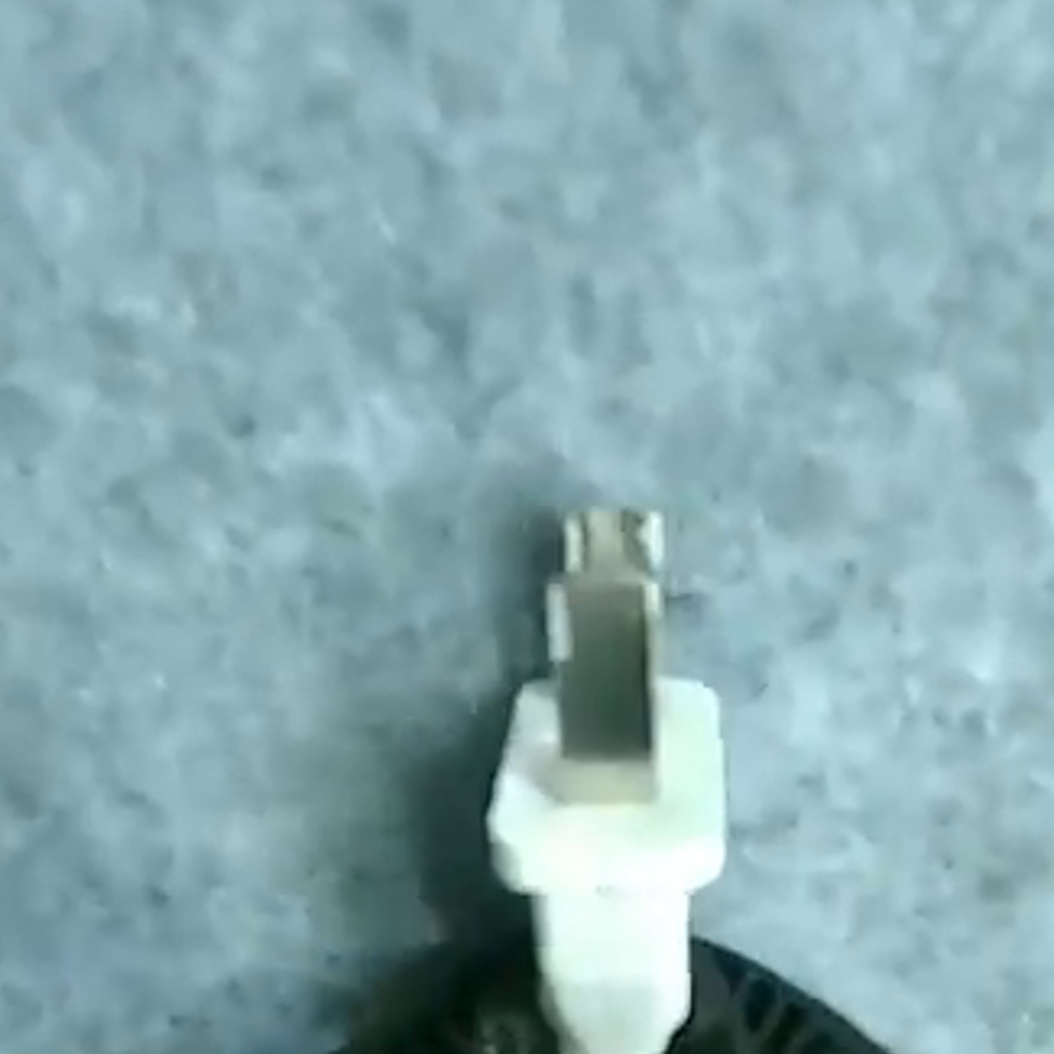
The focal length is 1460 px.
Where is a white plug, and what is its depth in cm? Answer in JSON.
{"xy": [608, 802], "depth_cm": 9.2}
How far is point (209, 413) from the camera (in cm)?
9.6
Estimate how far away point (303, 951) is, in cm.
11.5
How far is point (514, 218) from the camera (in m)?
0.089
